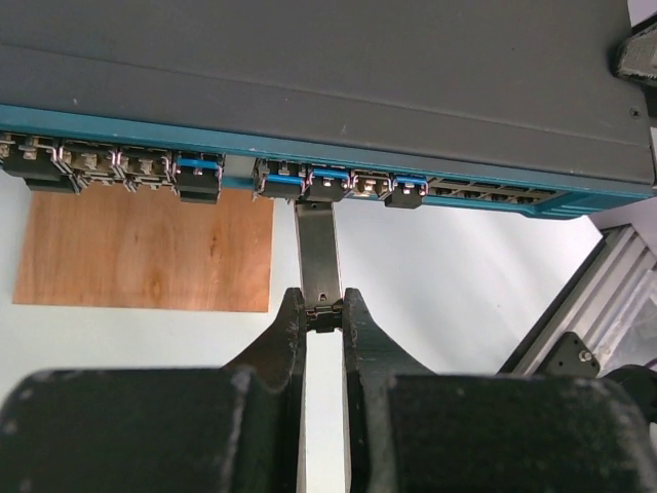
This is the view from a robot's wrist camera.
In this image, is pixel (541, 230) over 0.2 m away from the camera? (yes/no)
Yes
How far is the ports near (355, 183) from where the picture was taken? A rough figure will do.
0.13 m
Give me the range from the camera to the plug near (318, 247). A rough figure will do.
0.14 m
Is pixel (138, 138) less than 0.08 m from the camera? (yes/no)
No
